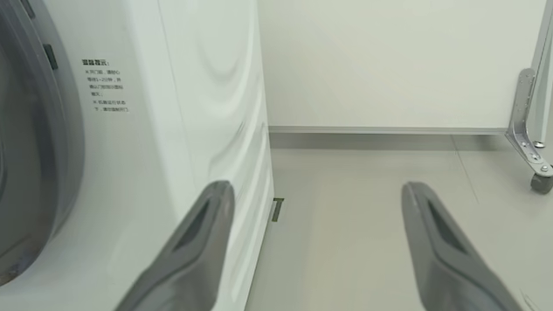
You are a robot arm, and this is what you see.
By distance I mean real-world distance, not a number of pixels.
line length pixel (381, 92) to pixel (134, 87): 0.777m
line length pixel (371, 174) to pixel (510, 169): 0.341m
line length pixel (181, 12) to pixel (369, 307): 0.529m
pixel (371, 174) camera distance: 1.051m
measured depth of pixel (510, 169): 1.024m
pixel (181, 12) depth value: 0.424m
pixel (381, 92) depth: 1.039m
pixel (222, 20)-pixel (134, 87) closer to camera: Pixel (134, 87)
